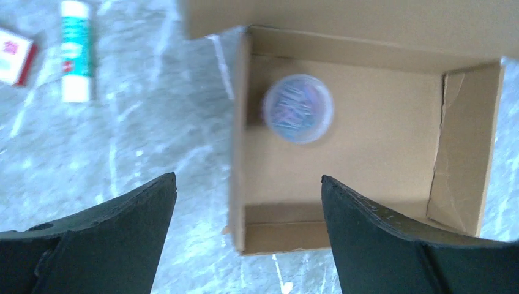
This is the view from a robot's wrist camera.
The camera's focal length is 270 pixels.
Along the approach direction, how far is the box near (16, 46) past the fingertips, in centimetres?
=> 11.2 centimetres
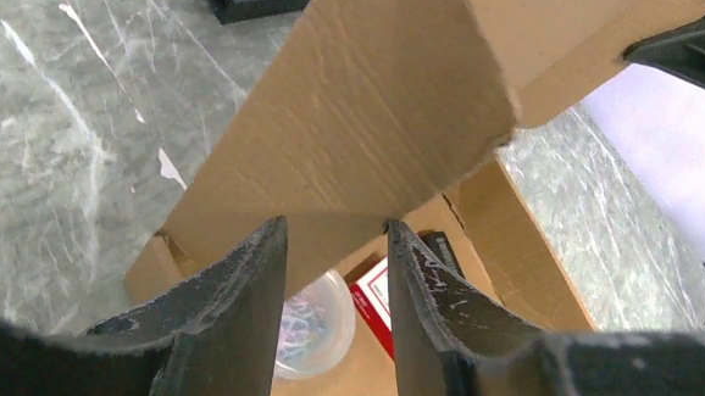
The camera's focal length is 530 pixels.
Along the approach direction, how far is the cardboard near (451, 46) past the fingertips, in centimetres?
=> 1.4 centimetres
